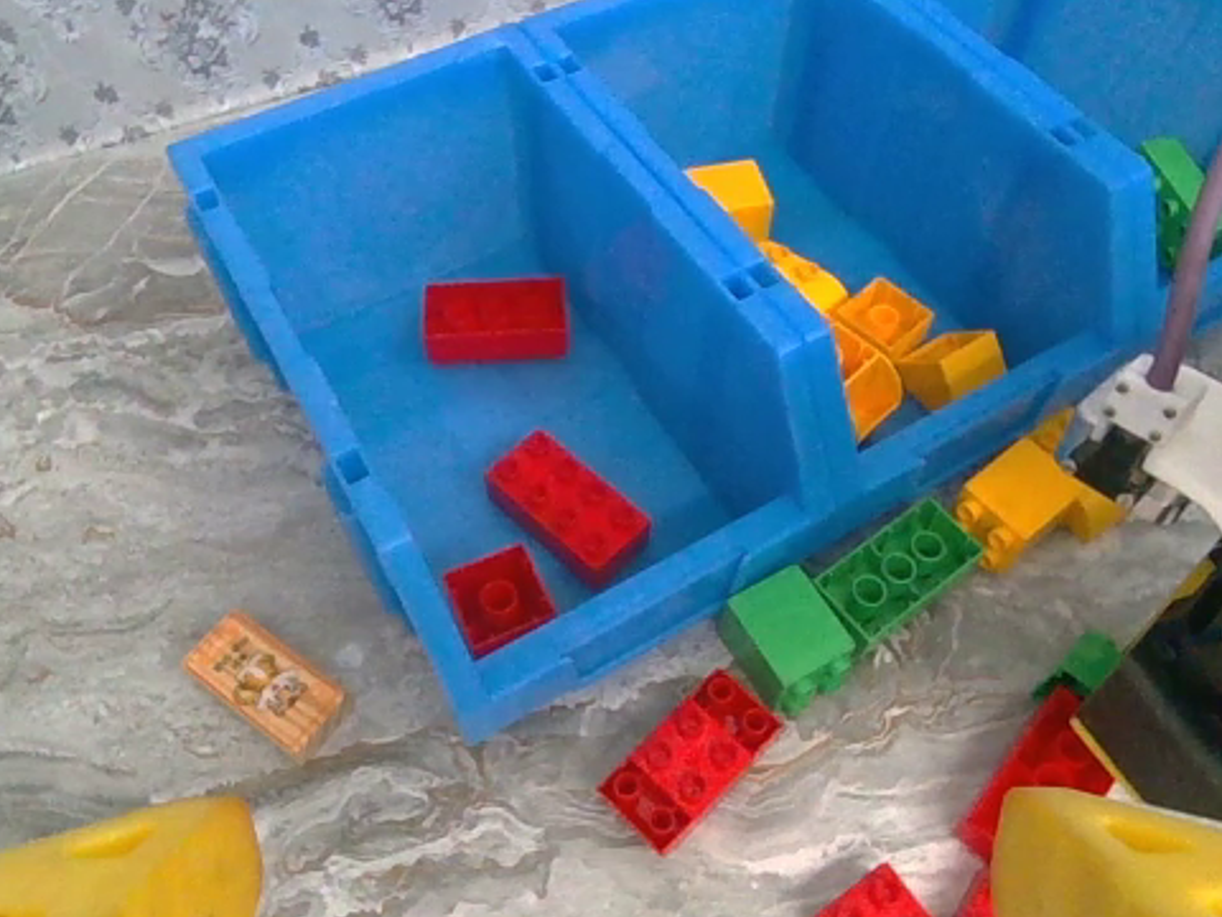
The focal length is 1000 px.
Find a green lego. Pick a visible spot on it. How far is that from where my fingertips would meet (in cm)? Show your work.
Where the fingertips would meet: at (622, 848), depth ≈ 9.3 cm
Green lego: at (785, 635), depth ≈ 36.1 cm
Ahead = object depth - fingertip depth = 36.1 - 9.3 = 26.8 cm
Right of the fingertips ≈ 6.3 cm
Down from the fingertips ≈ 2.4 cm
Straight-line distance = √(ahead² + right² + down²) = √(26.8² + 6.3² + 2.4²) = 27.6 cm
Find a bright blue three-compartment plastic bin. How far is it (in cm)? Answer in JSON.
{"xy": [943, 62], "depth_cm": 41.4}
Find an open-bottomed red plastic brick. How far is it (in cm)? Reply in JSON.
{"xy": [497, 592], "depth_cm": 36.0}
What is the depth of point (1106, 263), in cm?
38.5
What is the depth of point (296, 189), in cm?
41.0
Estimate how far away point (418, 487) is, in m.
0.426
